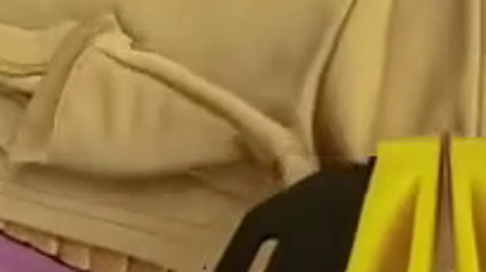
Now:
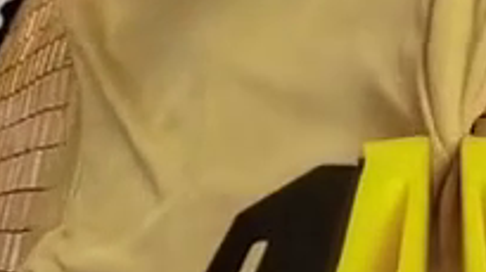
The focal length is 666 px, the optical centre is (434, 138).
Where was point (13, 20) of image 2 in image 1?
out of view
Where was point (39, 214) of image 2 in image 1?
out of view
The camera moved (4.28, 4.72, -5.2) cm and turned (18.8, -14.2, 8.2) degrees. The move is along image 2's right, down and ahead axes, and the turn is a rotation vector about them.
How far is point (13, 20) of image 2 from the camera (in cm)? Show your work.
Same point in image 1: out of view, so can't triangulate
Depth ≈ 81.4 cm
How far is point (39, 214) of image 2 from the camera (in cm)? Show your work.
Same point in image 1: out of view, so can't triangulate
Depth ≈ 53.9 cm
